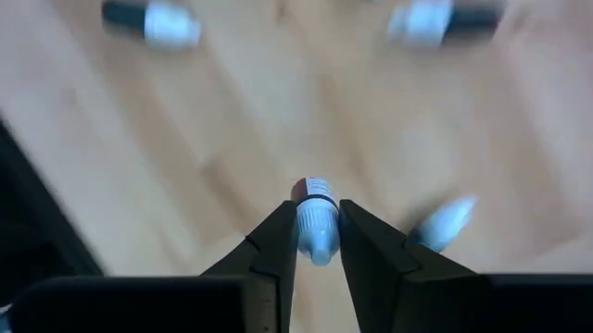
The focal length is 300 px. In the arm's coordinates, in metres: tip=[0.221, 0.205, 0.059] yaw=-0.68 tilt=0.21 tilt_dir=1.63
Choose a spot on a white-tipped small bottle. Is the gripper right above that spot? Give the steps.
White-tipped small bottle: pixel (311, 194)
Spot straight below the gripper: (322, 216)
Offset right in the picture ≈ -0.004 m
Offset up in the picture ≈ 0.008 m
Picture right, in the arm's axes = (cos(yaw), sin(yaw)) = (cos(-0.68), sin(-0.68)) = (0.778, -0.629)
Picture up, in the arm's axes = (-sin(yaw), cos(yaw)) = (0.629, 0.778)
Move = offset right × picture right + offset up × picture up = -0.004 × (0.778, -0.629) + 0.008 × (0.629, 0.778) = (0.002, 0.009) m
Goal = tip + move = (0.221, 0.205) + (0.002, 0.009) = (0.223, 0.214) m
Length of the move = √(0.002² + 0.009²) = 0.009 m
Lined up (within 0.02 m)? 0.009 < 0.02, so yes
